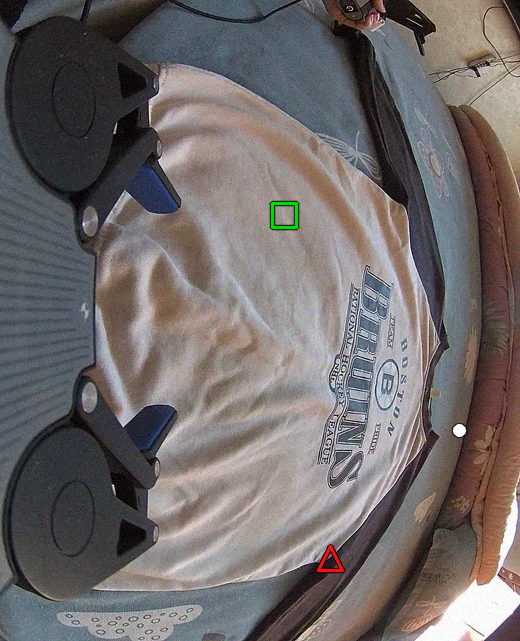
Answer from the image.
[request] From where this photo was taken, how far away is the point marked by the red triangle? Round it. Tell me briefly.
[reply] Looks like 24 cm.
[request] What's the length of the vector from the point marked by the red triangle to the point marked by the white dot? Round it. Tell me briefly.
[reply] Approximately 58 cm.
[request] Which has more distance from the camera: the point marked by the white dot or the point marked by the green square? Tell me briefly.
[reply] I think the point marked by the white dot.
